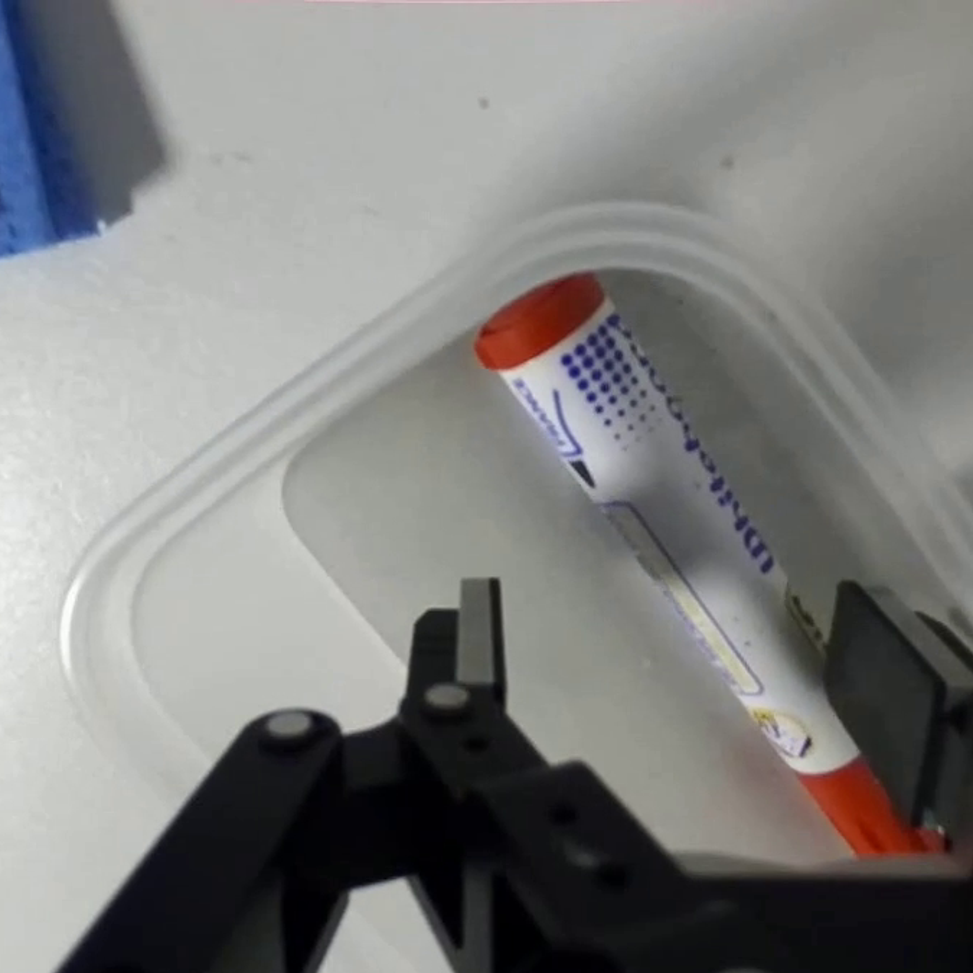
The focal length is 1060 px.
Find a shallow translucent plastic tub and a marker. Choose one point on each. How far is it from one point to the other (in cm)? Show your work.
Shallow translucent plastic tub: at (382, 487), depth ≈ 19.5 cm
Marker: at (555, 343), depth ≈ 16.5 cm
Offset across the image ≈ 3.7 cm
Depth offset = 19.5 - 16.5 = 3.0 cm
Total distance = sqrt(offset across the image^2 + depth offset^2) = sqrt(3.7^2 + 3.0^2) = 4.8 cm
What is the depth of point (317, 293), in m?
0.179
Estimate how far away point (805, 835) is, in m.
0.225
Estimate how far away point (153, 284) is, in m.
0.180
